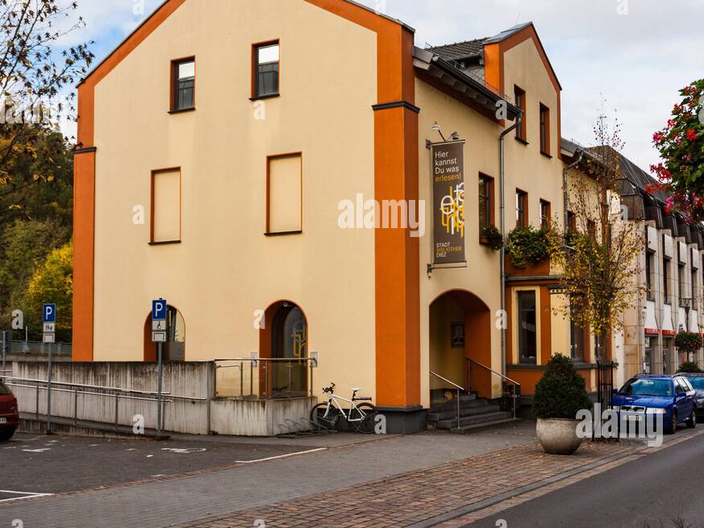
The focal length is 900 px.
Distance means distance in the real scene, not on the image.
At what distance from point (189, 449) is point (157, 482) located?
4.36 meters

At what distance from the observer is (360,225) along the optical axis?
67.4 feet

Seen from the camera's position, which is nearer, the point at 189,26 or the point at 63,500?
the point at 63,500

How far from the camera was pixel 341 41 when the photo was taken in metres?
21.2

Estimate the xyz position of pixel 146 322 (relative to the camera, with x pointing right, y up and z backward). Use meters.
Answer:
(-5.37, -1.54, -23.77)

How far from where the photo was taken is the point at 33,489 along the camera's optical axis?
12.5 meters

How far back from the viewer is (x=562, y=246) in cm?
2362

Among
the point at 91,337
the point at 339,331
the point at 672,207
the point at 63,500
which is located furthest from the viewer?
the point at 91,337

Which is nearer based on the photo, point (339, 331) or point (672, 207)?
point (672, 207)

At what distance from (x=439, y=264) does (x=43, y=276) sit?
4488 centimetres

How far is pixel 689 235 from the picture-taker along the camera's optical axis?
2007 inches

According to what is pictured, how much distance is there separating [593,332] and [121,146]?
44.0 ft

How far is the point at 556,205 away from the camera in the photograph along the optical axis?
29.6 m

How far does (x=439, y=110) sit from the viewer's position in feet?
72.6

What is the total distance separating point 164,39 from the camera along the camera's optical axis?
24091 millimetres

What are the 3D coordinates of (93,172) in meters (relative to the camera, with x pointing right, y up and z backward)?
(-7.13, 2.55, -25.14)

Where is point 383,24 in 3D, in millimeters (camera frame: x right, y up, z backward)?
(724, 5500, -20610)

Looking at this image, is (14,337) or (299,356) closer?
(299,356)

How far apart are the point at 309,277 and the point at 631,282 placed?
24.3ft

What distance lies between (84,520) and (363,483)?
4.14m

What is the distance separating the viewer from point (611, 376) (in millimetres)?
25018

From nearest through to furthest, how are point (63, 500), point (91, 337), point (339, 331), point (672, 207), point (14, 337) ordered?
point (672, 207) < point (63, 500) < point (339, 331) < point (91, 337) < point (14, 337)

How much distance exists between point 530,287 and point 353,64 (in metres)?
8.13
